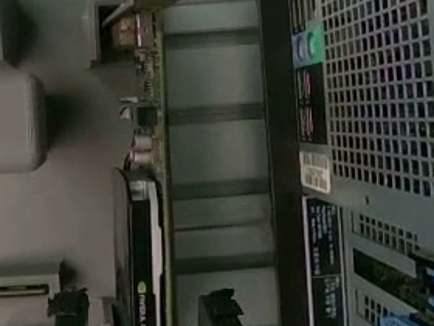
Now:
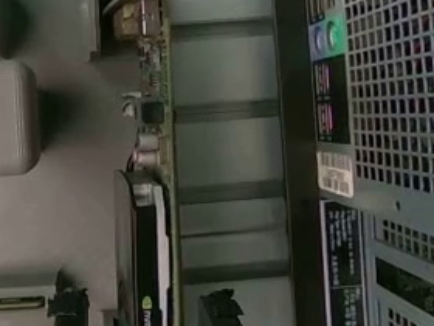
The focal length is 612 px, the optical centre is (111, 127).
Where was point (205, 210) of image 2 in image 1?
[197, 205]
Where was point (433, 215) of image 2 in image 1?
[395, 207]
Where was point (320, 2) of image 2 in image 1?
[301, 14]
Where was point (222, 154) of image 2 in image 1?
[212, 153]
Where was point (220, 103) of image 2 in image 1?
[211, 106]
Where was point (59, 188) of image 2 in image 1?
[62, 185]
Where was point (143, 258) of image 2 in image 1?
[138, 247]
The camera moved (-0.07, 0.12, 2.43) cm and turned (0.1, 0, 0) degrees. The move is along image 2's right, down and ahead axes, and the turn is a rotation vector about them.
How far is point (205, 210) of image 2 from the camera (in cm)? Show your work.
Match in image 1: (197, 205)
Lens distortion: small
Corrected for the turn = (197, 205) rotated by (-0.1, 0, 0) degrees = (197, 206)
Parallax in x = 197 - 205 = -8 px, too small to triangulate
Estimated depth ≈ 29.8 cm
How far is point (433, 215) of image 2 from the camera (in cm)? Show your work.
Match in image 1: (395, 207)
Lens distortion: small
Corrected for the turn = (395, 207) rotated by (-0.1, 0, 0) degrees = (395, 208)
Parallax in x = 395 - 433 = -38 px
Pixels from centre = 395 - 111 = 284 px
Depth = (focal length × move right - pixels from centre × move ahead) / parallax = (612 × (-0.07) - 284 × 2.43) / (-38) = (-42.84 - 690.12) / (-38) = -732.96 / (-38) = 19.3 cm
